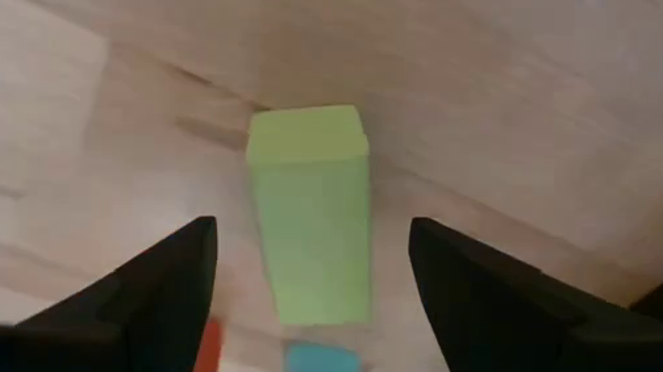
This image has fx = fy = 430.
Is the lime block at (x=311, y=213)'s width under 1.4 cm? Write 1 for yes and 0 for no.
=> 0
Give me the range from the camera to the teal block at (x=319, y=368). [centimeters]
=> 17 cm.
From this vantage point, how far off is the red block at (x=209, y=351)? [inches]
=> 6 in.
